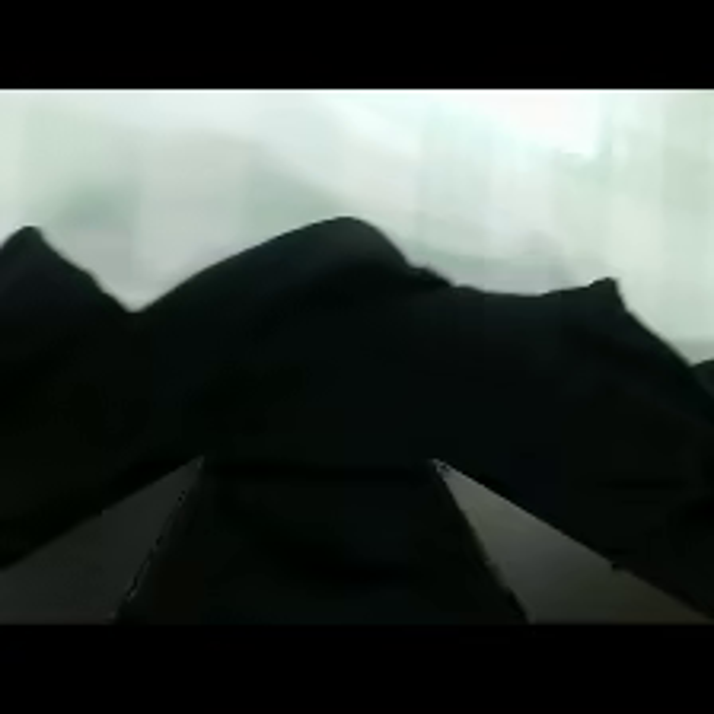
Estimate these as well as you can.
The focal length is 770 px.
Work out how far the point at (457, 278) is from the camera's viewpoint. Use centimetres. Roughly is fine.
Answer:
34 cm
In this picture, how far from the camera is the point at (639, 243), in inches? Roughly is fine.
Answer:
16 in
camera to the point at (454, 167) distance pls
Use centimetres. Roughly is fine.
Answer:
34 cm
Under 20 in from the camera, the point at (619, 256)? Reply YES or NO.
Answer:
YES
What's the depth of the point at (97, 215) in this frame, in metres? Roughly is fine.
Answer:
0.27 m
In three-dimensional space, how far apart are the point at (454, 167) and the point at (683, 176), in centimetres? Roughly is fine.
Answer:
16 cm
